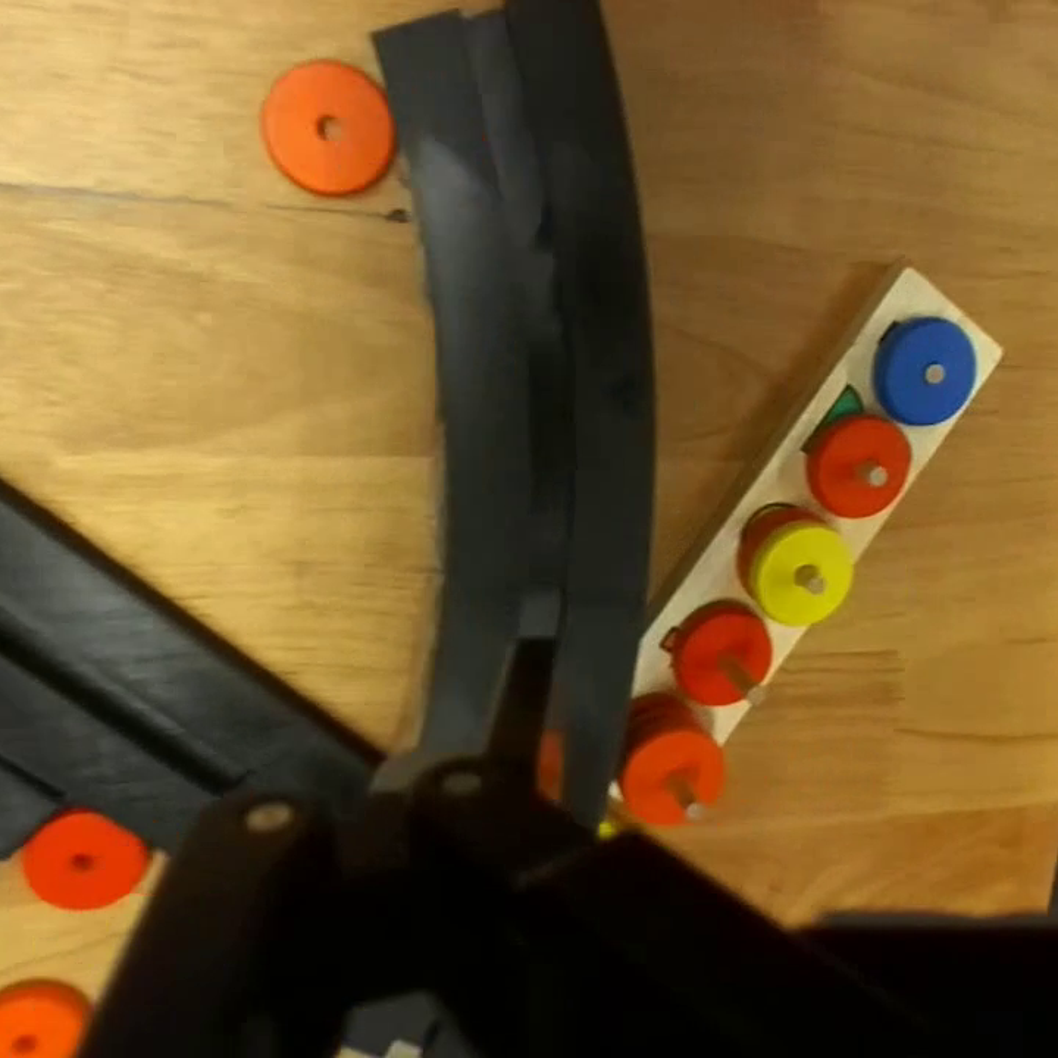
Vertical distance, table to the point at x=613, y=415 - 0.06 m
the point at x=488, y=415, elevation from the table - 0.05 m
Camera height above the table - 0.36 m
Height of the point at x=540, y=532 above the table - 0.05 m
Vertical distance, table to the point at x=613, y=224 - 0.05 m
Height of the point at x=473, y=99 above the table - 0.04 m
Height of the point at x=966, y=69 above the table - 0.00 m
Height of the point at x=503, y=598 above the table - 0.05 m
